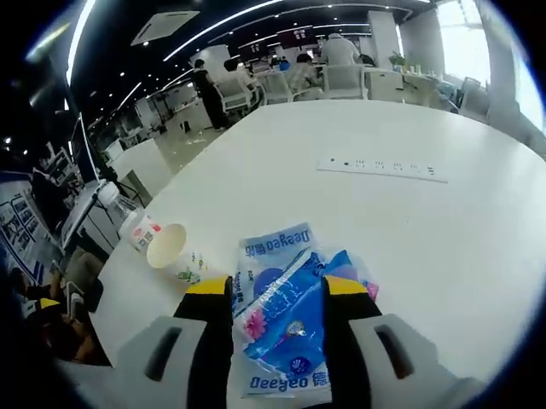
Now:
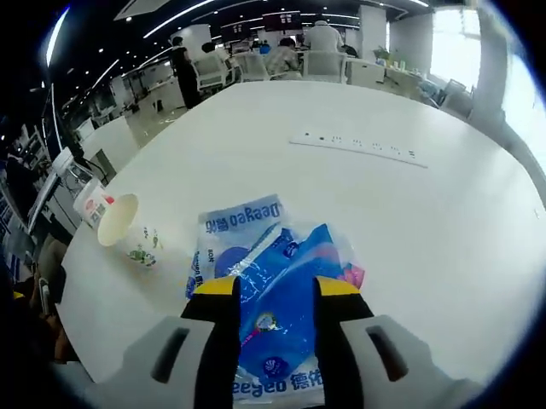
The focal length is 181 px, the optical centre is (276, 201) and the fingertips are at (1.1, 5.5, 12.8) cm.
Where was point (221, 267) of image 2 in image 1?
[259, 285]
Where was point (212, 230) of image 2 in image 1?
[250, 254]
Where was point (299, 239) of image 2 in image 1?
[325, 261]
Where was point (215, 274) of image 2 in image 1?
[254, 291]
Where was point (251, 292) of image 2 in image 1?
[284, 305]
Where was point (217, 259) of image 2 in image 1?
[256, 278]
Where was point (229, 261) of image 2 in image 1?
[267, 280]
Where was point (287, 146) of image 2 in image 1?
[314, 172]
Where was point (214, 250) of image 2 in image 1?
[253, 271]
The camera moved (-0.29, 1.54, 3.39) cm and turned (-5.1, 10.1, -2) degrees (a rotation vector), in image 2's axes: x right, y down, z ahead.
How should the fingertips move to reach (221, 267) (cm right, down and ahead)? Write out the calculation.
In image 1: (259, 285)
Lens distortion: small
Corrected for the turn = (259, 285) rotated by (5.1, -10.1, 2) degrees = (224, 267)
Shift in x = 224 − 221 = 3 px, too small to triangulate
Depth ≈ 17.0 cm
Right of the camera ≈ -5.6 cm
Down from the camera ≈ 6.8 cm
Offset = (right, down, depth) − fingertips = (-5.6, 6.8, 17.0) − (1.1, 5.5, 12.8) = (-6.7, 1.3, 4.2) cm
Between the fingers? no
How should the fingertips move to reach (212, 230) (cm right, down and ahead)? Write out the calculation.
In image 1: (250, 254)
Lens distortion: small
Corrected for the turn = (250, 254) rotated by (5.1, -10.1, 2) degrees = (216, 237)
Shift in y = 237 − 230 = 7 px, too small to triangulate
Depth ≈ 20.0 cm
Right of the camera ≈ -7.5 cm
Down from the camera ≈ 3.4 cm
Offset = (right, down, depth) − fingertips = (-7.5, 3.4, 20.0) − (1.1, 5.5, 12.8) = (-8.6, -2.1, 7.2) cm
Between the fingers? no
